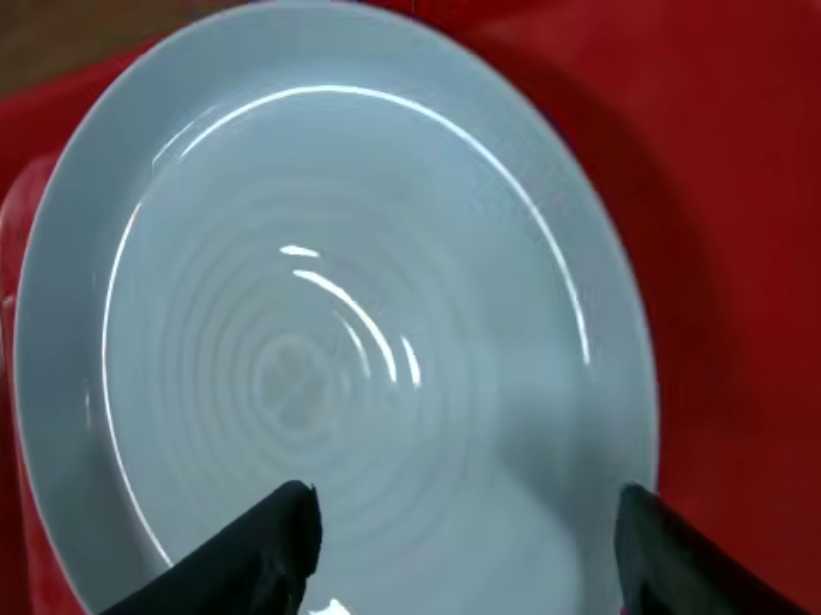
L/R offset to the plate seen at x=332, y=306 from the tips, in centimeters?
3 left
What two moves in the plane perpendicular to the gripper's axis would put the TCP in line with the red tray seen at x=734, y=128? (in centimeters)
5 right / 6 up
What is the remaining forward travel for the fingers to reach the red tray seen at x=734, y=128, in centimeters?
4
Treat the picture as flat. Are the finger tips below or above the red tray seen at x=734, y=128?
below
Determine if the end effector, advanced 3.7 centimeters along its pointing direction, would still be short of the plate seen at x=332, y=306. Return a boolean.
true
